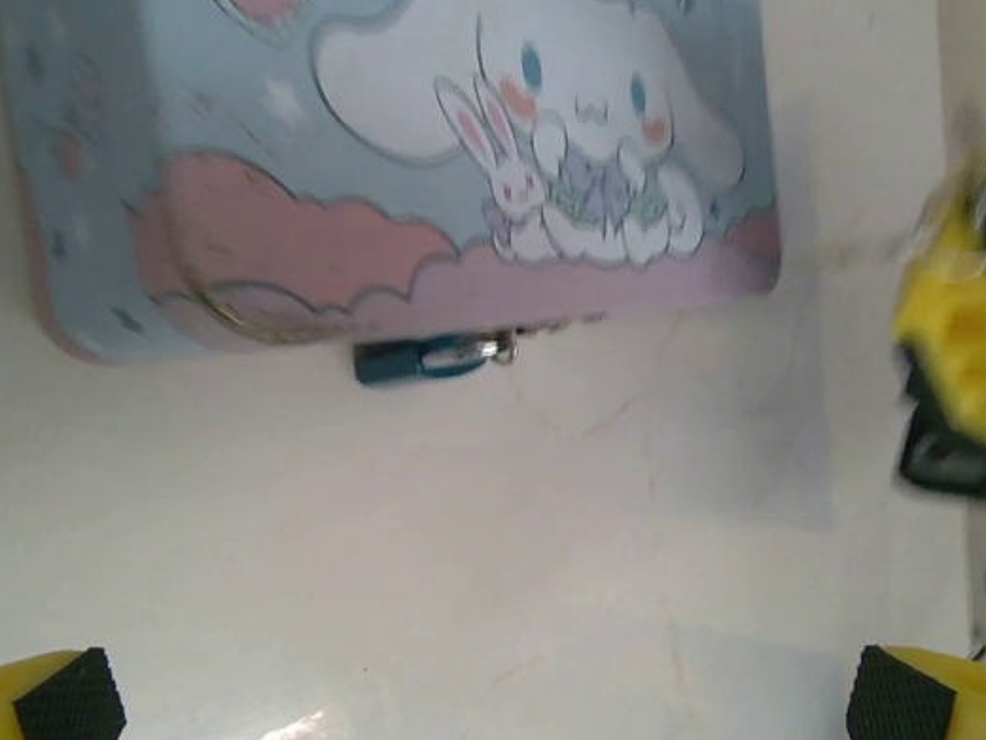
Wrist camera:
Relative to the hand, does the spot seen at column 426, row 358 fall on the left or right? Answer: left
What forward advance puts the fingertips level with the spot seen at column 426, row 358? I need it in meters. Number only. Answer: 0.108
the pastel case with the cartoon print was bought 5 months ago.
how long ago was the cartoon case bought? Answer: 5 months ago
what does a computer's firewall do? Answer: it filters network traffic to block connections that aren't allowed.
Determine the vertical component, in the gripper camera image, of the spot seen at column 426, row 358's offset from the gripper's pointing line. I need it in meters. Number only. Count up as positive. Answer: 0.001
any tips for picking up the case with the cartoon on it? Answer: grip its edges gently, don't scratch the print
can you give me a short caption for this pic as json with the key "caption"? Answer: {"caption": "a pastel cartoon case resting on a white surface"}
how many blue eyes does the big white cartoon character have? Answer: it has two blue eyes.
